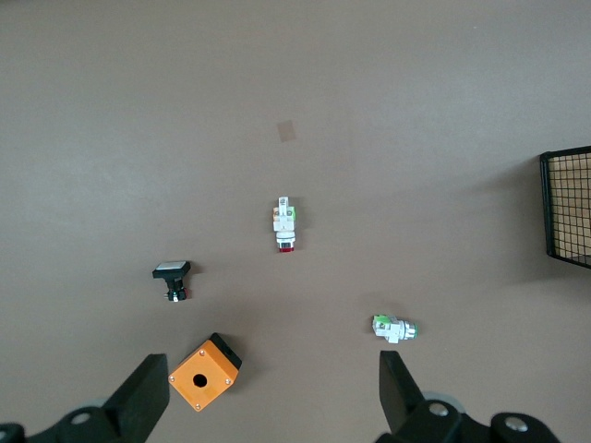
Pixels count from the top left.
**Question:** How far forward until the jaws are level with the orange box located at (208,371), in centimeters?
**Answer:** 34.8 cm.

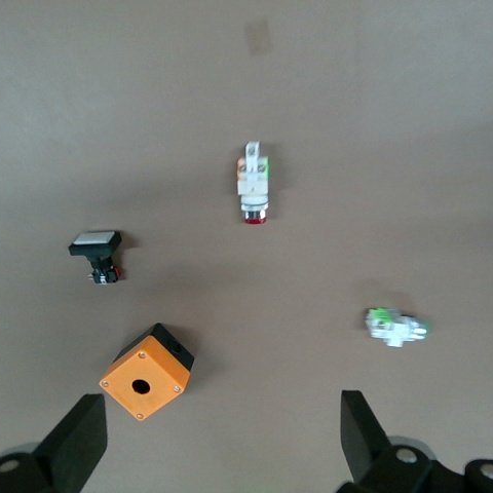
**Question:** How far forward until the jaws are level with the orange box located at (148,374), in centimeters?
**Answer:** 27.8 cm.

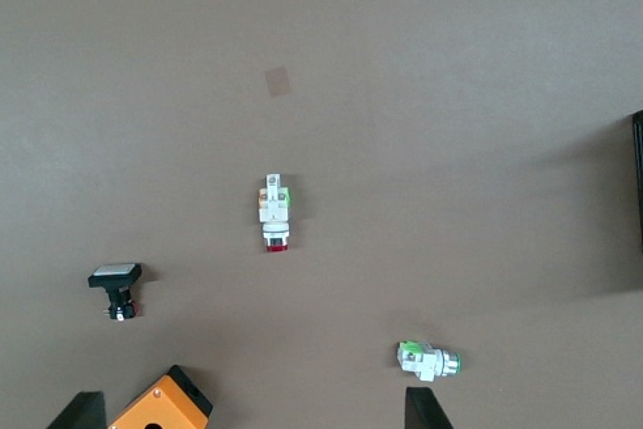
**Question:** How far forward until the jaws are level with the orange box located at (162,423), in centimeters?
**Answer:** 34.9 cm.

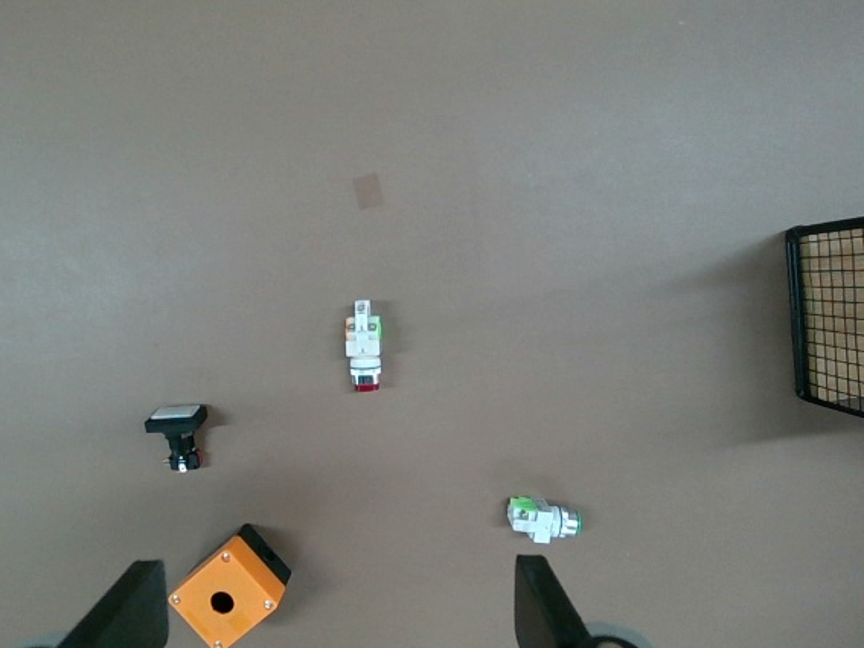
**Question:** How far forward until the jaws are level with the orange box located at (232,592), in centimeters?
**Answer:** 34.7 cm.

